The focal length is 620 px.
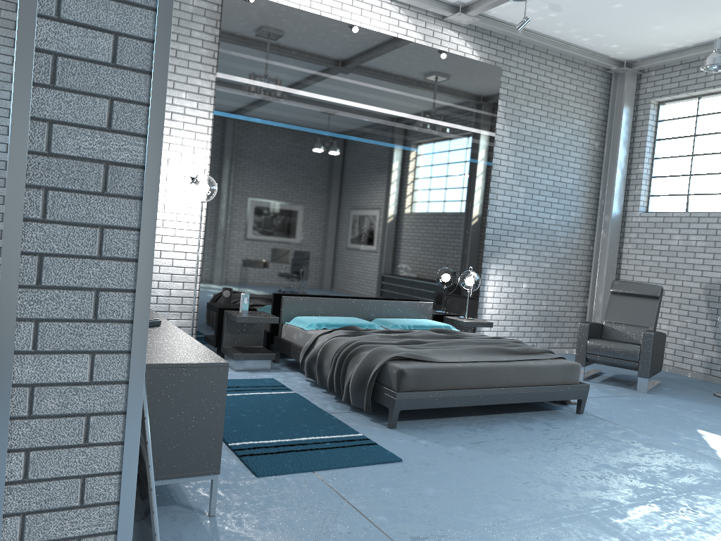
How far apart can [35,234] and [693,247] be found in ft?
26.0

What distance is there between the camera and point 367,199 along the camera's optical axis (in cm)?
671

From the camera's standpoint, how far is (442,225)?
723 cm

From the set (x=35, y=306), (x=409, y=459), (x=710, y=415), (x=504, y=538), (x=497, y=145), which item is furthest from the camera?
(x=497, y=145)

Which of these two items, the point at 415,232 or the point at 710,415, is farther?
the point at 415,232

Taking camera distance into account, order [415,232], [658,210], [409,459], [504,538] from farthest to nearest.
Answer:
[658,210] → [415,232] → [409,459] → [504,538]

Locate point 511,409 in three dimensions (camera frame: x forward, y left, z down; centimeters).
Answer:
(515, -124, 115)

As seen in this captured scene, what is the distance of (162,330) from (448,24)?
5404mm

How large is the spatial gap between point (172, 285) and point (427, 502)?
3.68 m

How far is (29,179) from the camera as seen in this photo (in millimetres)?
1333

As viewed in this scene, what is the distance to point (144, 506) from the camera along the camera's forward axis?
1824 mm

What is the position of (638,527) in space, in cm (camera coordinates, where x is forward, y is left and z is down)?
(302, -135, 124)

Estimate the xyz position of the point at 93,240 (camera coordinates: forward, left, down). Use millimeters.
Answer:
(1404, 599, -67)

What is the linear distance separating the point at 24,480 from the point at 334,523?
65.3 inches

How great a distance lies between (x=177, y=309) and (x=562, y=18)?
5.30 meters

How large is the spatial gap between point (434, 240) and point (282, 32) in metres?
2.77

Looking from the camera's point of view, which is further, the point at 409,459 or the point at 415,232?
the point at 415,232

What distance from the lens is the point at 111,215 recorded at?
1417 millimetres

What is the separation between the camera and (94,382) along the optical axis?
4.69 ft

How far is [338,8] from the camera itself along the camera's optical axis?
6.53 meters

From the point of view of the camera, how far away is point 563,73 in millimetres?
8163

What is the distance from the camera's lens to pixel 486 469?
3.65 meters

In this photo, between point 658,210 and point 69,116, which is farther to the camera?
point 658,210
